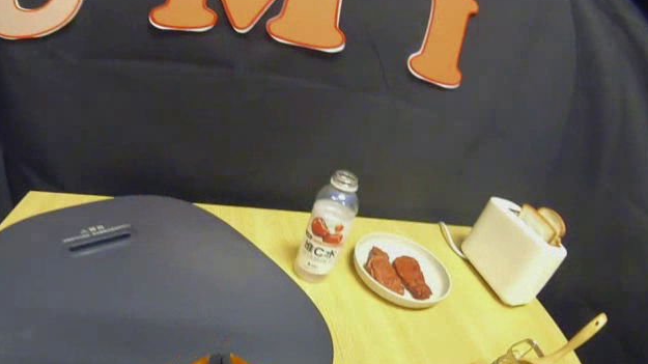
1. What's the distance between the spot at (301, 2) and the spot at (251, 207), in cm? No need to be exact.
Around 49 cm.
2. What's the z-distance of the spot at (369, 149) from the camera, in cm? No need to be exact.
72 cm from the camera.
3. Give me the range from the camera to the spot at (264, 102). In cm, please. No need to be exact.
Around 60 cm.
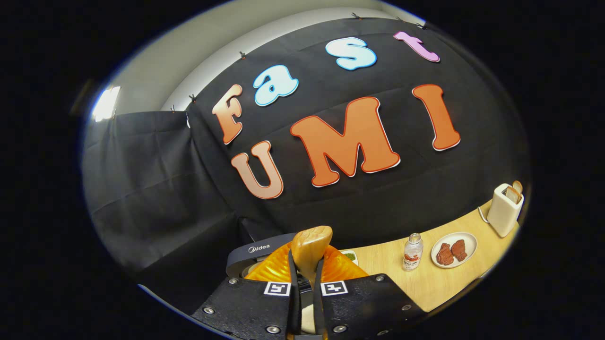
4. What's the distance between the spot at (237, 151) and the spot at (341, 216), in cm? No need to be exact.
Around 62 cm.
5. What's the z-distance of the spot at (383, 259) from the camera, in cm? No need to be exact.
45 cm from the camera.
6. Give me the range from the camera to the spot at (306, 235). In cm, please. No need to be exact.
Around 10 cm.
